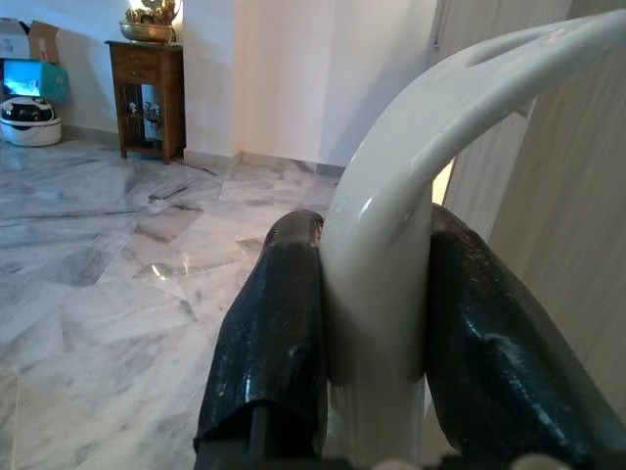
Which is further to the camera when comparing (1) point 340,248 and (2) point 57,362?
(2) point 57,362

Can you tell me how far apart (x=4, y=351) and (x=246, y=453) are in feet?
4.253

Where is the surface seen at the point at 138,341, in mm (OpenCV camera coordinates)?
(-501, 322, 1125)

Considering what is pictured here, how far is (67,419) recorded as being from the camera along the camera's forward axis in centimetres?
89.4

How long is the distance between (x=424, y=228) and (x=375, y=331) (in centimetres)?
2.0

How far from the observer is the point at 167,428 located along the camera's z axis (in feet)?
2.957

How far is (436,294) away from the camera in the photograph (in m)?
0.068

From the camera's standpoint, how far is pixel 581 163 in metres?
0.501

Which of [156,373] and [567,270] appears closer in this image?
[567,270]

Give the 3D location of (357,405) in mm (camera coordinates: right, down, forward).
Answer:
(8, 34, 76)

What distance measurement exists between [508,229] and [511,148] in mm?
145

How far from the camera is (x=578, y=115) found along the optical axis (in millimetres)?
481

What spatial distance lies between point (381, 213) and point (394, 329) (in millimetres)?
22

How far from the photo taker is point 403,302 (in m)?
0.068

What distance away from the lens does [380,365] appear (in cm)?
7.3

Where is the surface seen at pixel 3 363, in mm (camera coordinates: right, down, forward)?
(-794, 346, 1010)

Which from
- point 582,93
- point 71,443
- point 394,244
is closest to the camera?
point 394,244

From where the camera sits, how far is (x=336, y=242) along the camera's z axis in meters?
0.066

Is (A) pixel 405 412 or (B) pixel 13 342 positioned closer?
(A) pixel 405 412

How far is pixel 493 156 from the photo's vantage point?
0.717 m

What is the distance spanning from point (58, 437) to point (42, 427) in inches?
1.93

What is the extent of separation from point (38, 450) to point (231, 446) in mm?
1024

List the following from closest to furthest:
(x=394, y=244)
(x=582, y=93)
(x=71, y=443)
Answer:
(x=394, y=244) → (x=582, y=93) → (x=71, y=443)
